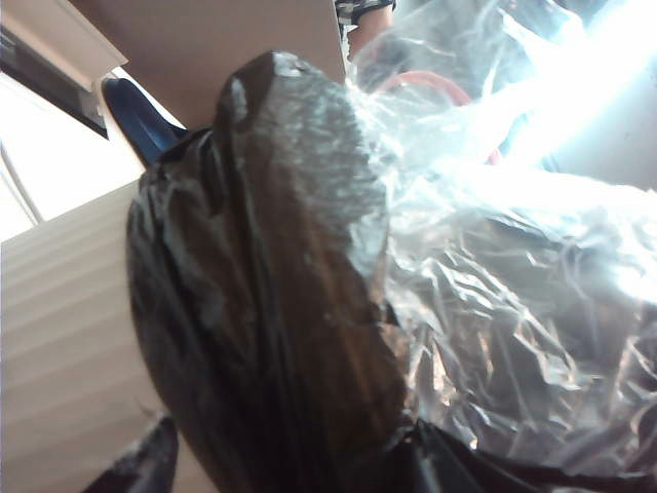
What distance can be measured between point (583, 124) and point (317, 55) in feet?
10.610

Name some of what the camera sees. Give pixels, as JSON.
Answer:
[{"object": "black garbage bag", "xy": [277, 267]}]

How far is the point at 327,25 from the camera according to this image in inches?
28.78

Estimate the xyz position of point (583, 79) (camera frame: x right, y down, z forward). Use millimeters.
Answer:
(1622, -1110, 3087)

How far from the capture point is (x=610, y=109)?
3.059m

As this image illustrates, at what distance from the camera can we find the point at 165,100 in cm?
79.4

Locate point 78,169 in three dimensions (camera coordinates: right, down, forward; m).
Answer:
(-0.283, -0.085, 0.512)

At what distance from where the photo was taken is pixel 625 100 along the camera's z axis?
288.3 cm

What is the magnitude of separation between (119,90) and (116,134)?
6.5 cm

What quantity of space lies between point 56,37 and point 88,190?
0.189m

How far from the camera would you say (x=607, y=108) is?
3095mm

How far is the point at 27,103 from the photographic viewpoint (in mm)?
461

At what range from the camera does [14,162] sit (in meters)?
0.413

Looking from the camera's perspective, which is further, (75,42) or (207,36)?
(207,36)

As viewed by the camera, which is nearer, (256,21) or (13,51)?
(13,51)

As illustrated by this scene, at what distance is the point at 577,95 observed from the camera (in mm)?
3188

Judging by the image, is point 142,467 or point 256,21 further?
point 256,21
